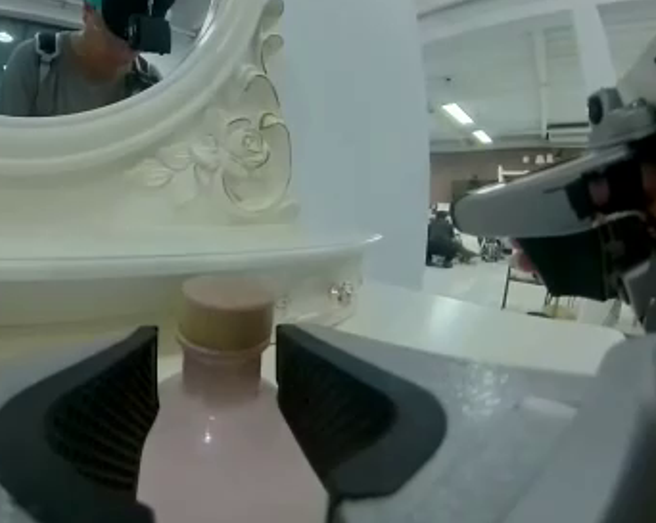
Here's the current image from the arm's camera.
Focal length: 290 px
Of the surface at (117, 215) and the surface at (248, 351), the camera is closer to the surface at (248, 351).
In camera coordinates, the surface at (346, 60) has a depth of 477 mm.
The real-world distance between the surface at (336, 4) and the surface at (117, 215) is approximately 550 mm.
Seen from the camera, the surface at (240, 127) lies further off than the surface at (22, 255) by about 198 mm.
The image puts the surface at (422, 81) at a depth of 857 mm.
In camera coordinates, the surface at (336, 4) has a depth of 436 mm.
